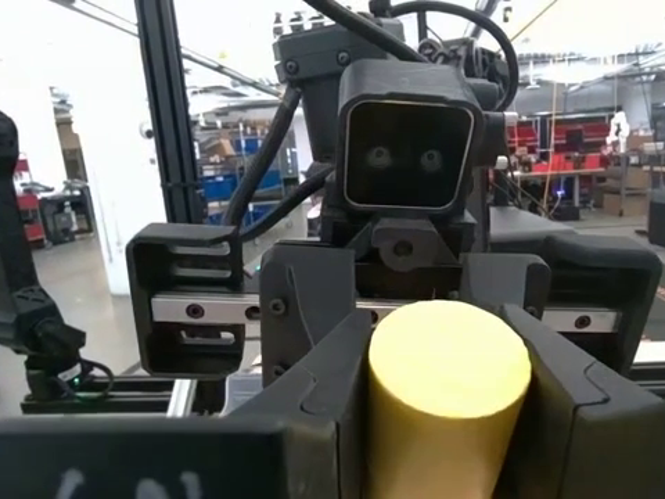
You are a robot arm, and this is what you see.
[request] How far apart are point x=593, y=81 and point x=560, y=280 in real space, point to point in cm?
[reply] 597.7
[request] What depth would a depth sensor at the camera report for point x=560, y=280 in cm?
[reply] 16.0
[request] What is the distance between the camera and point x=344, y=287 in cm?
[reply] 13.8
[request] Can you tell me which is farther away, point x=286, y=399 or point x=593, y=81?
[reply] point x=593, y=81
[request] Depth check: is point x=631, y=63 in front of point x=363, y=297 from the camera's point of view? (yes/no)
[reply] no
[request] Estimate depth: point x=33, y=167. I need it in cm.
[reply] 482.0
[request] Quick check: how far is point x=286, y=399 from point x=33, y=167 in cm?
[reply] 567.0
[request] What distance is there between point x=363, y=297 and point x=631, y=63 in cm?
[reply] 617.4
